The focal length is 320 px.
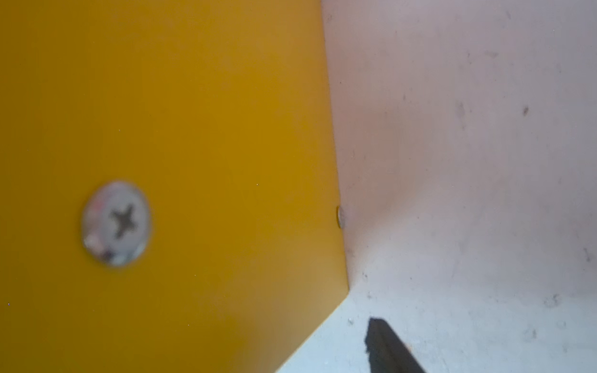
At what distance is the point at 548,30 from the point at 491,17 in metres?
0.024

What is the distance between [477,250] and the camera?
15.1 cm

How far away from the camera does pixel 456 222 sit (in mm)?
154

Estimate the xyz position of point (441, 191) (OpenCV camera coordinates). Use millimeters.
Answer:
(68, 2, 157)

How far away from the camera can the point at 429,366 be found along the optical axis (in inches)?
6.10

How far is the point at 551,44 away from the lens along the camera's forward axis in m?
0.144

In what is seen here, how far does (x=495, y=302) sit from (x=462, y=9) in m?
0.131

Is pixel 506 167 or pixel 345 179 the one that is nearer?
pixel 506 167

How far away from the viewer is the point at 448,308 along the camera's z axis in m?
0.154

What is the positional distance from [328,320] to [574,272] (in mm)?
108

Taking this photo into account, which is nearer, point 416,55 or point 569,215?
point 569,215

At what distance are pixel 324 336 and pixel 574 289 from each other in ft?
0.361

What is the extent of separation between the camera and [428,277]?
15.7 cm

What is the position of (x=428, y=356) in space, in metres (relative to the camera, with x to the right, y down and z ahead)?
(0.059, 0.071, 0.155)

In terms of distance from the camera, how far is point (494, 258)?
148 mm

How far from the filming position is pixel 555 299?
0.458 feet

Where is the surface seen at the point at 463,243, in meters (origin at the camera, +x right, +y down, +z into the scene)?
(0.076, 0.024, 0.153)

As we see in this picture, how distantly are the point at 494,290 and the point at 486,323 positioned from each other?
0.045 feet

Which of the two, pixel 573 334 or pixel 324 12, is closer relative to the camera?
pixel 573 334

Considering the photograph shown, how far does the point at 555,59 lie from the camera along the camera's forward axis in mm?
143

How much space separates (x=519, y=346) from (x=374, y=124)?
10.9cm
